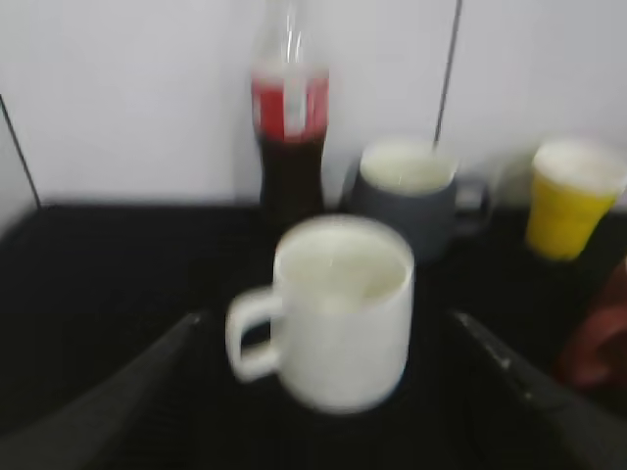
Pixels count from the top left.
<question>depth of the spot at pixel (288, 37)</question>
<answer>approx. 389 millimeters</answer>
<question>What's the spatial distance between the spot at pixel (187, 75) and the spot at pixel (72, 336)?</question>
<answer>approx. 236 millimeters</answer>
<question>Could you estimate how far the spot at pixel (72, 336) is from the camera?</question>
<answer>approx. 331 millimeters</answer>
<question>Please give distance of the spot at pixel (314, 44) from the spot at pixel (533, 223).</question>
<answer>approx. 245 millimeters</answer>
<question>How far back from the lens is the spot at pixel (314, 44)?</question>
<answer>approx. 416 millimeters</answer>
<question>What's the depth to the spot at pixel (533, 223)?</question>
<answer>approx. 422 millimeters</answer>
